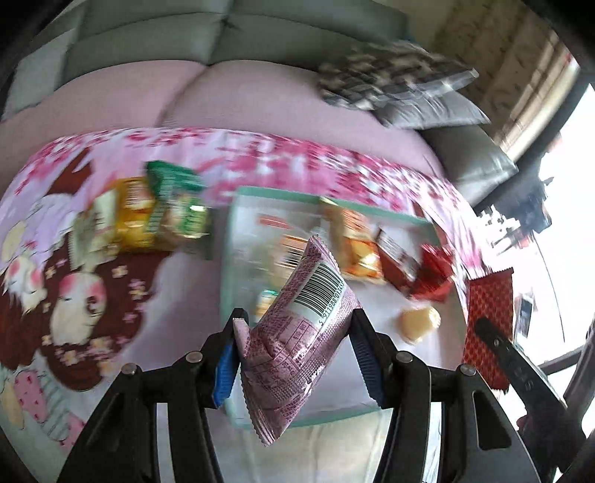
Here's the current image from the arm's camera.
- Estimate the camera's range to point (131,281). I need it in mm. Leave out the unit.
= 180
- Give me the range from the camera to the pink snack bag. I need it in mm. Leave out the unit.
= 98
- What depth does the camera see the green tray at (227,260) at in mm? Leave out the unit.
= 190
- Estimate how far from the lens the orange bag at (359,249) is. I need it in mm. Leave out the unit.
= 227
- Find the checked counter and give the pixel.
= not visible
